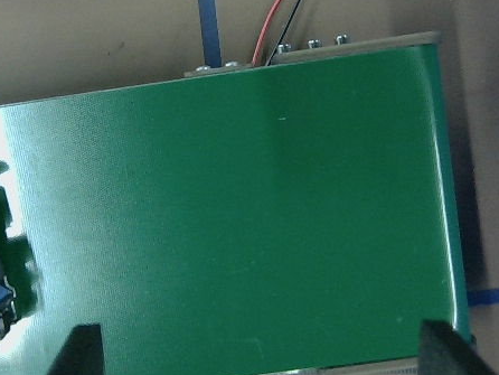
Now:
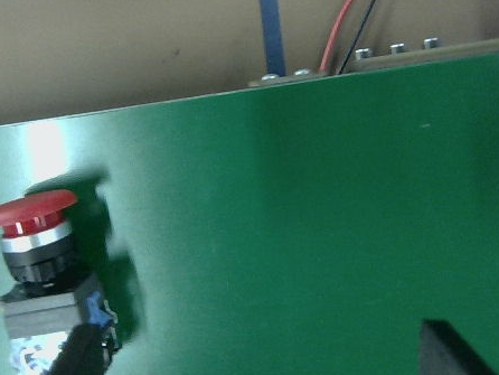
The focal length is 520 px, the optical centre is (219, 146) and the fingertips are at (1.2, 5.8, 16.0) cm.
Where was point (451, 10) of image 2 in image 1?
[367, 10]
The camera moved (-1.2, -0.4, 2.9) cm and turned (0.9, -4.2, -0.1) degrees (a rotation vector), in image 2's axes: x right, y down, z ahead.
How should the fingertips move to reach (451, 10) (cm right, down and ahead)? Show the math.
Match in image 1: (367, 10)
Lens distortion: small
Corrected for the turn = (367, 10) rotated by (-0.9, 4.2, 0.1) degrees = (409, 16)
Parallax in x = 409 − 451 = -42 px
Pixels from centre = 409 − 219 = 190 px
Depth = (focal length × move right − pixels from centre × move ahead) ÷ parallax = (520 × (-1.2) − 190 × 2.9) ÷ (-42) = (-624 − 551) ÷ (-42) = -1175 ÷ (-42) = 28.0 cm
Right of the camera = (x − centre x) × depth ÷ focal length = (451 − 219) × 28.0 ÷ 520 = 12.5 cm
Down from the camera = (y − centre y) × depth ÷ focal length = (10 − 146) × 28.0 ÷ 520 = -7.3 cm
From the fingertips = (right, down, depth) − fingertips = (12.5, -7.3, 28.0) − (1.2, 5.8, 16.0) = (11.3, -13.1, 12.0) cm
Between the fingers? no
